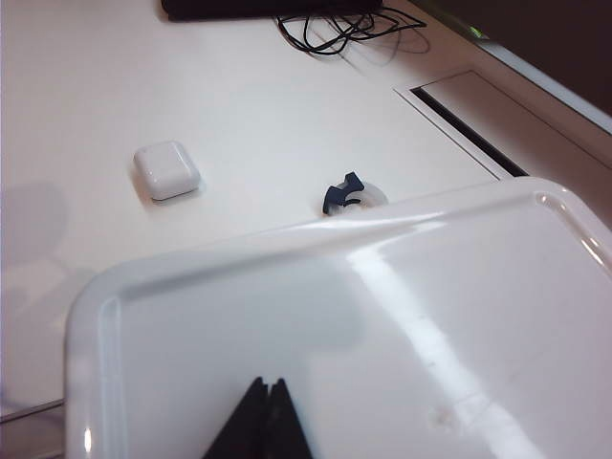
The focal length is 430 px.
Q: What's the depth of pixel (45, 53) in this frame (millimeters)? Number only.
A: 481
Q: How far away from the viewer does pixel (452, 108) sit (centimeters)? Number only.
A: 46.4
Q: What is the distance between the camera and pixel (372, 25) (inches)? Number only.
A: 22.4
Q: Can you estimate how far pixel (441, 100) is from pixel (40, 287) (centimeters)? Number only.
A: 41.0
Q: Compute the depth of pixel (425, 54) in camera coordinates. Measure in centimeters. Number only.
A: 53.1
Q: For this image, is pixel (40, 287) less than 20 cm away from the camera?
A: Nope.
